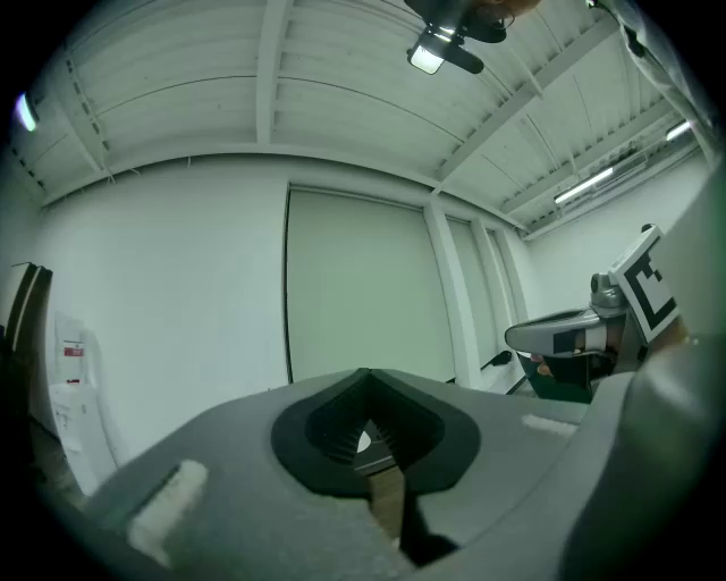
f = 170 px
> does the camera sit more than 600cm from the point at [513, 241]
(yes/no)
No.
